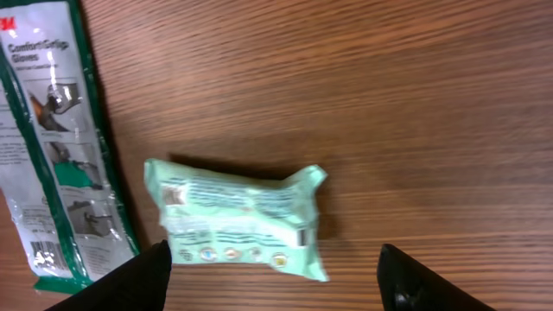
Suppose you stand behind the camera facing the same way. Which shoulder, left or right, is the barcode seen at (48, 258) closer to?
Answer: left
From the camera's view, which side of the barcode should you push, left or right, to slide it away from the pale green packet seen at (237, 218)?
Answer: right
